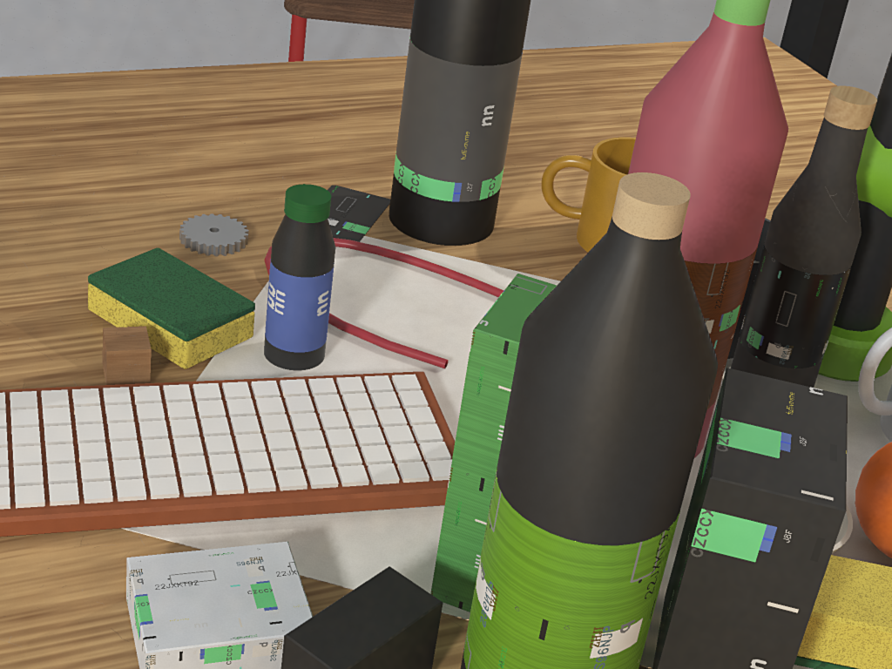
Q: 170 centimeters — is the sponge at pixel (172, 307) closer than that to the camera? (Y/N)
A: Y
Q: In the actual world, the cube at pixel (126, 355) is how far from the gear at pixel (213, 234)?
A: My estimate is 20.5 centimeters.
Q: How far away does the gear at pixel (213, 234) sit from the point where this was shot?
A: Looks like 116.9 centimeters.
